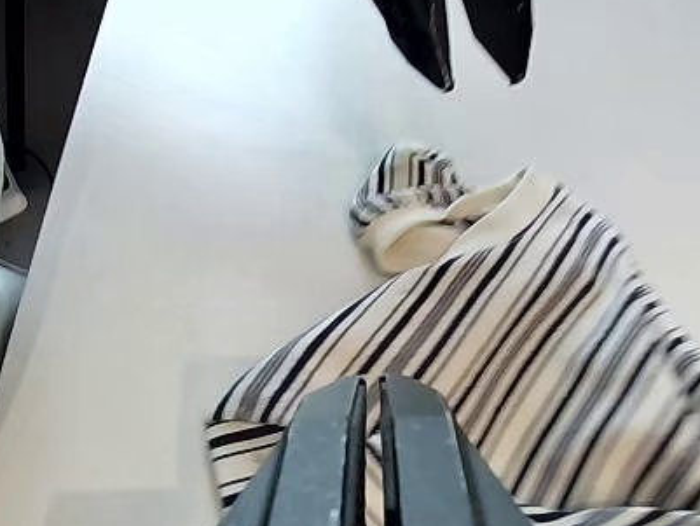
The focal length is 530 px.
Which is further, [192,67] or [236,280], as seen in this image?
[192,67]

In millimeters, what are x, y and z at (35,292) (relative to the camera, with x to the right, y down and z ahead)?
(-128, 13, 226)

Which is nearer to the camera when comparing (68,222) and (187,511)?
(187,511)

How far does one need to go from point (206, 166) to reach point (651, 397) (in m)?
0.237

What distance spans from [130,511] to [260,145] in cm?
19.5

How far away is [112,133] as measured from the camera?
29.0 cm

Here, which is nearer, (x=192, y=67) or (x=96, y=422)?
(x=96, y=422)

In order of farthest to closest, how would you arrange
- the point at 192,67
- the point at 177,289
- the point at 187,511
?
1. the point at 192,67
2. the point at 177,289
3. the point at 187,511

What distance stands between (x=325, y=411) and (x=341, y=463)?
0.013m

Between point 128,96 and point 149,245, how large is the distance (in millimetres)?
102

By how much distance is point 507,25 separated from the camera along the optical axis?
0.226 metres

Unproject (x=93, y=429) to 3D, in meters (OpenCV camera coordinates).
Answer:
(-0.093, 0.060, 0.191)

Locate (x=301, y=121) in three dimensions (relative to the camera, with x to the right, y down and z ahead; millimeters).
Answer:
(-27, -77, 319)

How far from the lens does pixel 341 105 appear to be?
33.2 centimetres

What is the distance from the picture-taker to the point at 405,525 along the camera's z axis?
5.9cm

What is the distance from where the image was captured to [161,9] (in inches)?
14.25

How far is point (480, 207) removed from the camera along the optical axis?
10.31 inches

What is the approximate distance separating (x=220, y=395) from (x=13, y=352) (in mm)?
79

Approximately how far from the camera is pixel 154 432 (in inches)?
7.60

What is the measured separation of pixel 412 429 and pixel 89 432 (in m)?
0.160

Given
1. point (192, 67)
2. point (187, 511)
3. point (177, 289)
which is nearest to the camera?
point (187, 511)

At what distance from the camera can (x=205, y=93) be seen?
320mm

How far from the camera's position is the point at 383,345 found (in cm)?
21.5
